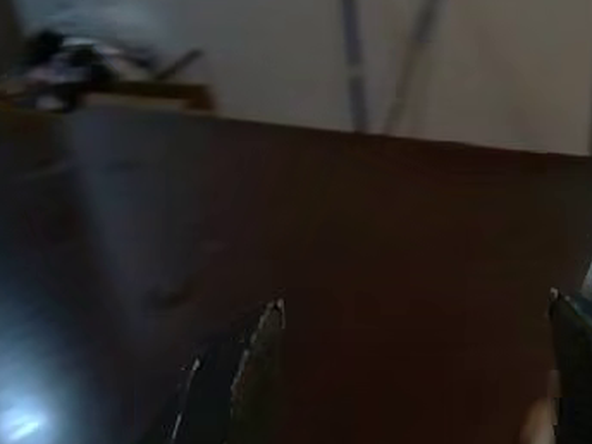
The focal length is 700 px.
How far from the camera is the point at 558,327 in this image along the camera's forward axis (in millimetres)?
104

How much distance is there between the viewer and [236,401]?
7.8cm

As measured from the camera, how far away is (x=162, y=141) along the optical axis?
814 mm

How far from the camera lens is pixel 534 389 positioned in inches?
13.81

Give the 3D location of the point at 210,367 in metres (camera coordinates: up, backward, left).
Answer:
(-0.019, -0.092, 0.011)

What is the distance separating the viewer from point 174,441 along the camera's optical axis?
3.08 inches

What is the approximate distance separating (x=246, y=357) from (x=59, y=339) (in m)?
0.406

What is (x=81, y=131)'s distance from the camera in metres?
0.877

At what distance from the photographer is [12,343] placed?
47.3 cm

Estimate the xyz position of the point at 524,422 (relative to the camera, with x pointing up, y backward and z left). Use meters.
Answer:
(-0.098, -0.333, -0.111)

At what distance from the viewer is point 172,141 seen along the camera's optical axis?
2.659ft

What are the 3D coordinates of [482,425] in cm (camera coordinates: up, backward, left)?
(-10.0, -33.6, -9.1)

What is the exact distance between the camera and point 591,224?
48.5cm
